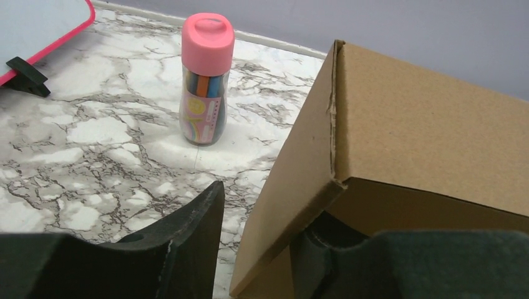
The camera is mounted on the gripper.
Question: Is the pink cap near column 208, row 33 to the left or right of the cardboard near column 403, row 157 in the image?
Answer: Left

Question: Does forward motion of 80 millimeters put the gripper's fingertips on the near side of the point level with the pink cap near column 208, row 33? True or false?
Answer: True

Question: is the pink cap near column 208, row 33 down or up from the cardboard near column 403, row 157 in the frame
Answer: Up

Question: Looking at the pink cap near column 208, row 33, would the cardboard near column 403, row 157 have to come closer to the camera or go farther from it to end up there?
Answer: Farther

